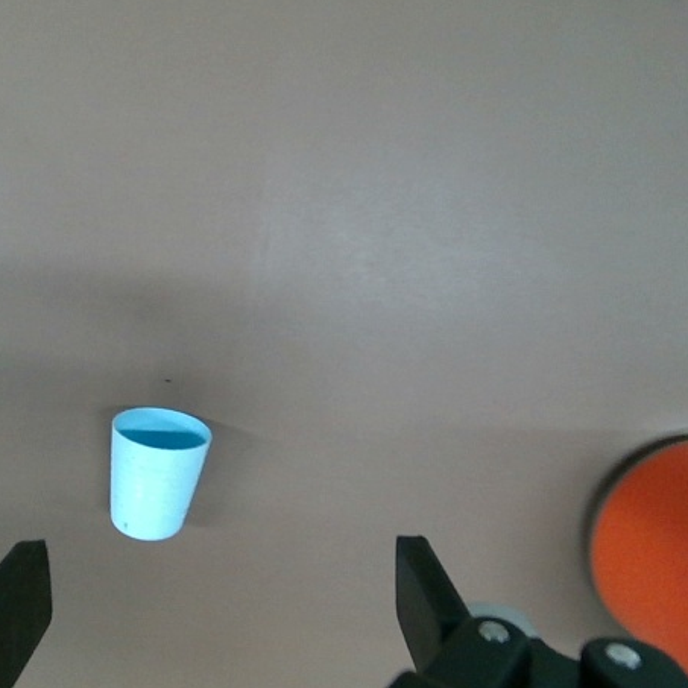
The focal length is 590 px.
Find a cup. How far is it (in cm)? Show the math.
Position in the image: (155, 474)
Edge pixels: (154, 541), (163, 409)
Size in the image = √((163 - 154)² + (541 - 409)²) = 132 px
Actual size ≈ 10.0 cm
Depth = focal length × actual size / size in the image = 590 × 10.0 / 132 = 44.7 cm
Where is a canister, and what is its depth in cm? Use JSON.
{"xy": [679, 544], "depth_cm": 39.3}
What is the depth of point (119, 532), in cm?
49.6
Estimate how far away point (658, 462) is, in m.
0.455
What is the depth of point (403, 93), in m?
0.449
